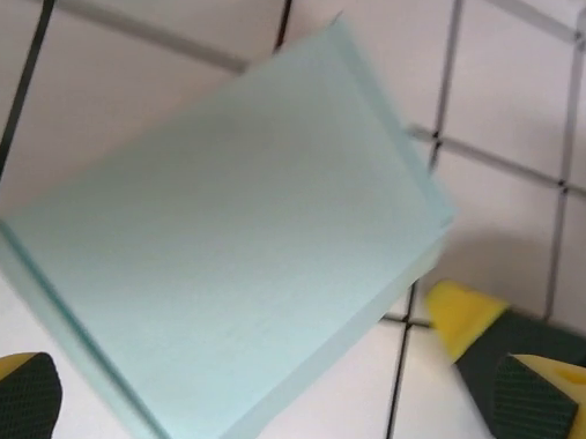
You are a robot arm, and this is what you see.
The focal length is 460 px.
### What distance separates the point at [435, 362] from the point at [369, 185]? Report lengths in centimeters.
about 11.7 cm

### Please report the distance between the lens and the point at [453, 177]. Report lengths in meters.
about 0.257 m

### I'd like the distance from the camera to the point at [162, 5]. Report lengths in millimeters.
about 198 mm

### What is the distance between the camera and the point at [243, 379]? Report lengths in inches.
about 6.6 in

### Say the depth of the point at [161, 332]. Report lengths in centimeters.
about 15.6 cm

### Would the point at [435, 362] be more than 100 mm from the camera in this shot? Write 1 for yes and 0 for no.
1

